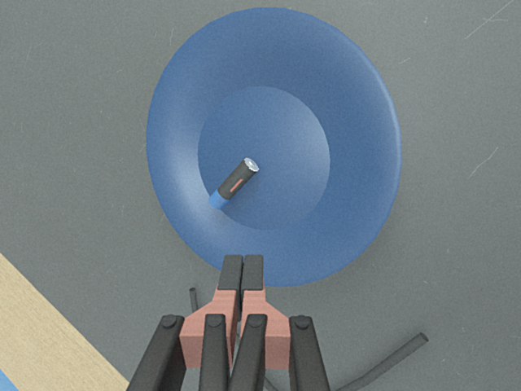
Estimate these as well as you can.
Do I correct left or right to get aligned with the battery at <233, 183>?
left
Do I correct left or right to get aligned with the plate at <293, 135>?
right
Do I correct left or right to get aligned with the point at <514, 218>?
right
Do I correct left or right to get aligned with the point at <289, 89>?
right
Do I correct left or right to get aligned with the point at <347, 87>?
right
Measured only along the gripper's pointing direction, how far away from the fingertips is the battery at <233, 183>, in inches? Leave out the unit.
3.5
